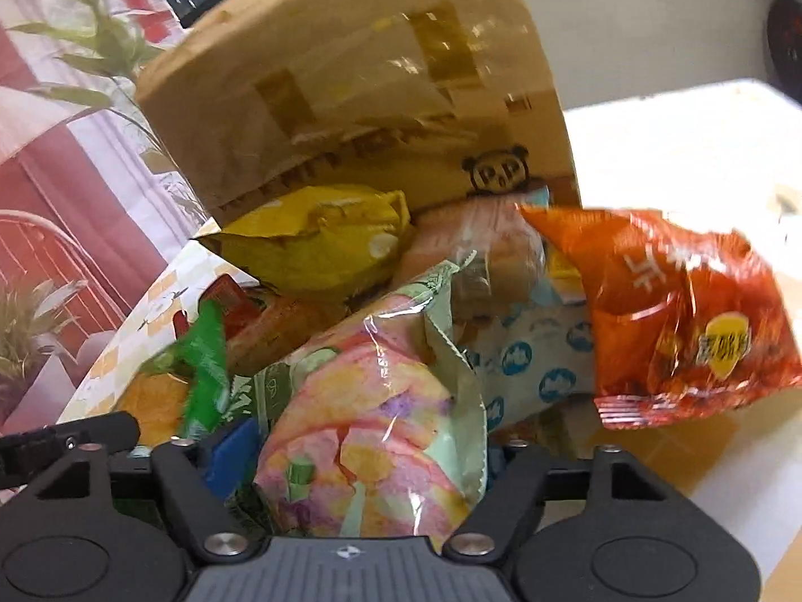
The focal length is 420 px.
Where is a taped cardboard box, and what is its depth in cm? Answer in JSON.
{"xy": [352, 89], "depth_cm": 23.9}
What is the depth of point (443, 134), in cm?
24.9
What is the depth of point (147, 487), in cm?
8.0
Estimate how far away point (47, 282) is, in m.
0.49
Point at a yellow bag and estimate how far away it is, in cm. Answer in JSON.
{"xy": [318, 241], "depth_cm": 23.3}
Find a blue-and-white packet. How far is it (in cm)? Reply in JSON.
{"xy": [538, 365], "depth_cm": 17.8}
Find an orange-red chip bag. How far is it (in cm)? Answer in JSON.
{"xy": [679, 320], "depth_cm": 11.9}
